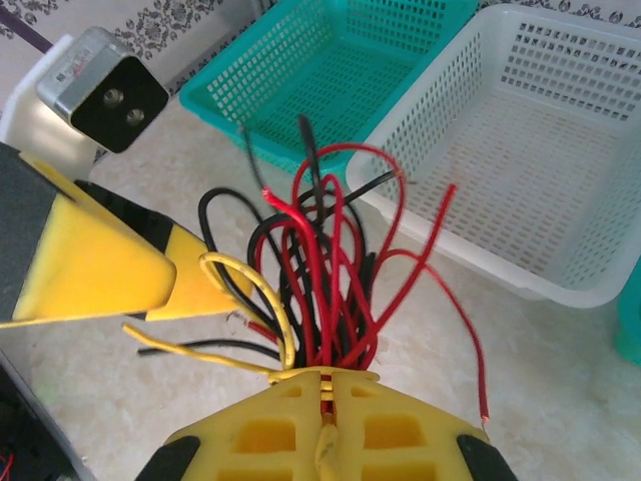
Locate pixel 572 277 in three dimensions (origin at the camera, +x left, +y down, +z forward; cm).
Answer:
(-24.4, 3.1, 37.8)

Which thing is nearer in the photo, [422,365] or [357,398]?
[357,398]

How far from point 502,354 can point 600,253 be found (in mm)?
132

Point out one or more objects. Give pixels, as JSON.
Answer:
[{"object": "cables", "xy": [318, 301]}]

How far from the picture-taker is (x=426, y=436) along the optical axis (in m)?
0.064

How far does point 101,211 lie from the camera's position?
124 millimetres

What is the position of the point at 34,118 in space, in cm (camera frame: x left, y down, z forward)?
(12.7, -5.6, 17.3)

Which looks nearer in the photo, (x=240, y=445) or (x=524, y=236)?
(x=240, y=445)

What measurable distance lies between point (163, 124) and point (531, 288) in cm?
58.9

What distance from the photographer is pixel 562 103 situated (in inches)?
20.46

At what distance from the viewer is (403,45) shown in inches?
24.28

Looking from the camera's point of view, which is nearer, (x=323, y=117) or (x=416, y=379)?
(x=416, y=379)

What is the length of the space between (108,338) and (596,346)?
53.7cm

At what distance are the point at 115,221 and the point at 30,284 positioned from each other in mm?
30

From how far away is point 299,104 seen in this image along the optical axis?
612 mm

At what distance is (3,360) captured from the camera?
0.479 meters

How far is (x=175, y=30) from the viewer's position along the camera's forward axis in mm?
698

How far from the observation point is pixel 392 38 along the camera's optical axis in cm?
62.1
